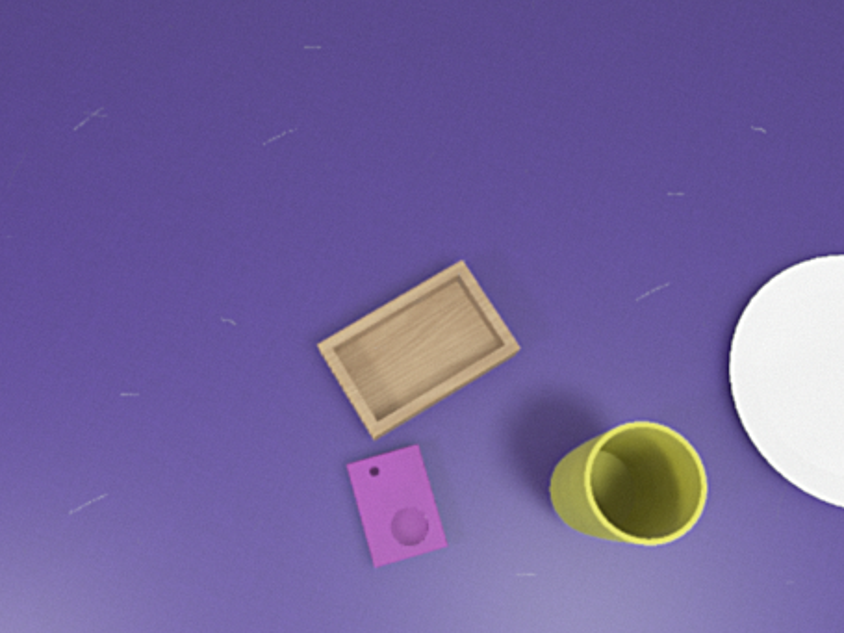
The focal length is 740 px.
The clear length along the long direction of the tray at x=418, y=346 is 9.3 cm.
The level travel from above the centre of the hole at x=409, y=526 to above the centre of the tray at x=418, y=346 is 11.0 cm.
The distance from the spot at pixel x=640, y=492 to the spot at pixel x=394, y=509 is 15.2 cm.
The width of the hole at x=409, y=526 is 2.3 cm.
